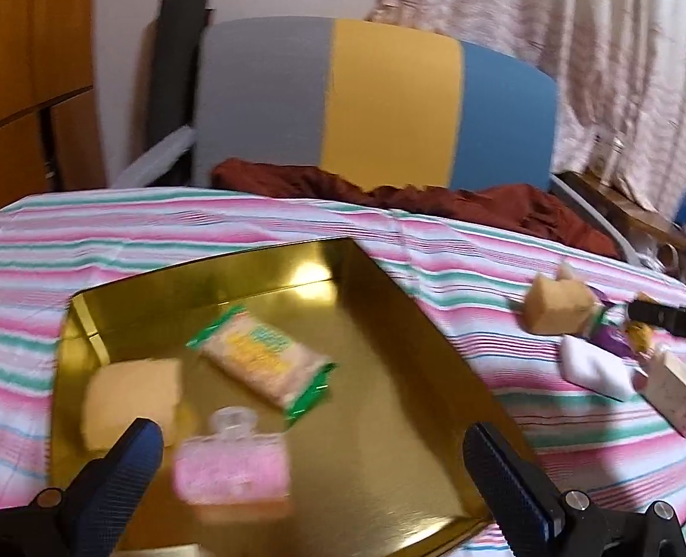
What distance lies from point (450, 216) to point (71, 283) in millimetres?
542

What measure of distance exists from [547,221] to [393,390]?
2.237 feet

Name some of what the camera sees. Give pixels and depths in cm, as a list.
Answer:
- green-edged snack packet (265, 360): 25.9 cm
- pale yellow block (133, 404): 19.3 cm
- rust-red cloth (403, 199): 55.5 cm
- gold tray (391, 421): 25.1 cm
- pink perfume bottle (230, 465): 16.9 cm

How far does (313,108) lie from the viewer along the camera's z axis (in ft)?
3.015

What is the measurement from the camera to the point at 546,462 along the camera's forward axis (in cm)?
22.6

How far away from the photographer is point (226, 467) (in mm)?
169

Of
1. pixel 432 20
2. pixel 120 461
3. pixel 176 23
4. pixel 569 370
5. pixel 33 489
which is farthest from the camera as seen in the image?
pixel 432 20

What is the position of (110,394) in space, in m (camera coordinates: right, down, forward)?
(-0.152, 0.073, 0.192)

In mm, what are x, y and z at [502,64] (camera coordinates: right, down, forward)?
(509, -681, 908)

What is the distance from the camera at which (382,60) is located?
0.881m

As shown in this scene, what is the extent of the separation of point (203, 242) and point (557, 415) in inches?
16.73

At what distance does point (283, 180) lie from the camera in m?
0.621

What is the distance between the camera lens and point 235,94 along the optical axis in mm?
893

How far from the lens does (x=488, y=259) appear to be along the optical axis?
47.1cm

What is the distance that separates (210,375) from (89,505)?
216mm

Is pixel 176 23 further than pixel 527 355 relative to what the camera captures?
Yes

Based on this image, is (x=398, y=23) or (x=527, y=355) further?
(x=398, y=23)

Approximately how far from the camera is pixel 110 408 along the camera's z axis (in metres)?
0.185
